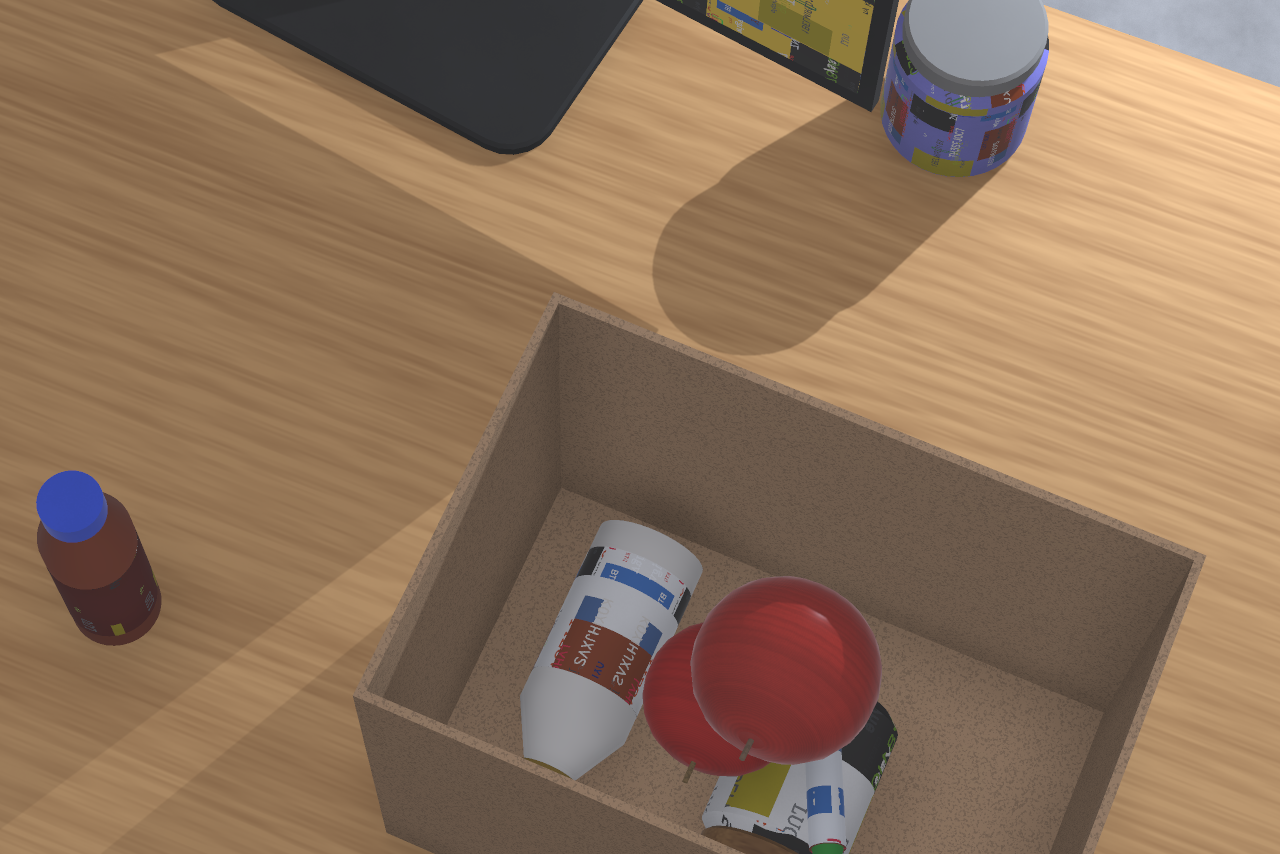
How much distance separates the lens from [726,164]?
1.487 meters

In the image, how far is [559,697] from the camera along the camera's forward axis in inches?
51.58

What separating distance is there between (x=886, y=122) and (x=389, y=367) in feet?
0.965

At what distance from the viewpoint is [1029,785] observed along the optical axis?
135.4 centimetres

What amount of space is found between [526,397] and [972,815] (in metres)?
0.316

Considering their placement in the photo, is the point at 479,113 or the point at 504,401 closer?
the point at 504,401

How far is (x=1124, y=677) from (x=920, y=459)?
0.194m

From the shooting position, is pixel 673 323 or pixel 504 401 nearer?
pixel 504 401

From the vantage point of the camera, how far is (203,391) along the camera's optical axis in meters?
1.429

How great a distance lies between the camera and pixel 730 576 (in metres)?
1.393

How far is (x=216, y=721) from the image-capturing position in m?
1.361

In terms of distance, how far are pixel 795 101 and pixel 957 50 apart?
12.6 cm

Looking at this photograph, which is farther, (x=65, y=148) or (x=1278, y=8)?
(x=1278, y=8)

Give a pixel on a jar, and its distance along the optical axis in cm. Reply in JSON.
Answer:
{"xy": [963, 82], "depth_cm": 139.7}

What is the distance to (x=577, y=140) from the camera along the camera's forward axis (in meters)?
1.490

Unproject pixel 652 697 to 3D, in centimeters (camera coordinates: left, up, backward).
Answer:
(-0.6, -12.2, -125.7)

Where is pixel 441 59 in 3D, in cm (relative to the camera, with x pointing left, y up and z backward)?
(10.6, 19.7, -149.6)

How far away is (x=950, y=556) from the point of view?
1.276 metres
